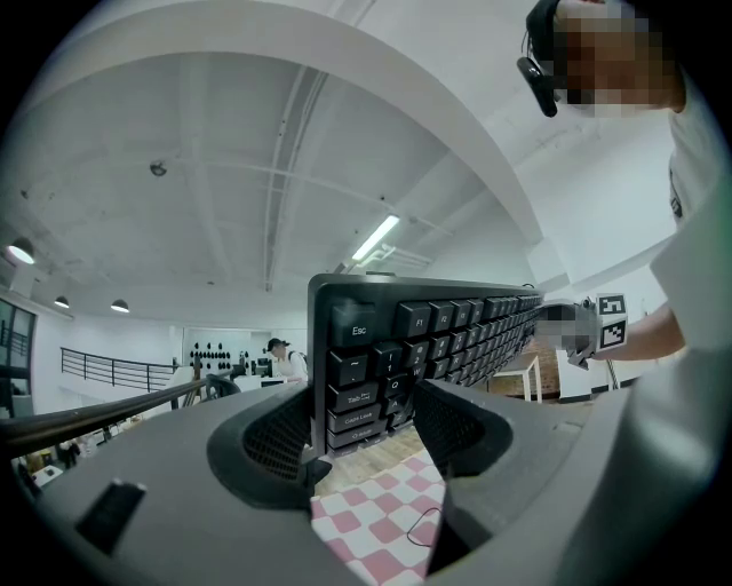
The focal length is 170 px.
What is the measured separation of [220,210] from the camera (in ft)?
7.67

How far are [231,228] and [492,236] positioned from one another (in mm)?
4844

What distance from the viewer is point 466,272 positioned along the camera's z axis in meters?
2.96

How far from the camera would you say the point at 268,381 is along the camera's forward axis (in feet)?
5.93

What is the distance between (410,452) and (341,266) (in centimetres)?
324.6

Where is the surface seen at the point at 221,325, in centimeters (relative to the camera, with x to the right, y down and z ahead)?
(-479.1, 102.2, 478.7)

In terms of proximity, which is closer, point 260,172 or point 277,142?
point 277,142

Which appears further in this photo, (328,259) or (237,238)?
(328,259)

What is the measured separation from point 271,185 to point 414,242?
9.283ft

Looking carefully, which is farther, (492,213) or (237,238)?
(237,238)

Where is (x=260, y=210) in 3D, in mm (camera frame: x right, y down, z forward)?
(-1816, -1470, 2569)

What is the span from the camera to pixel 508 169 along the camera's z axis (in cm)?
83.3

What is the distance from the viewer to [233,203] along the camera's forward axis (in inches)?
90.52

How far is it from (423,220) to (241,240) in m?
3.67

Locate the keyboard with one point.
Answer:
[423,345]

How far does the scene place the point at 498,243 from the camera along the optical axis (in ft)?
8.04

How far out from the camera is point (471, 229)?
2.85 meters

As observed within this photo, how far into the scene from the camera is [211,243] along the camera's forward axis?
303.6 centimetres
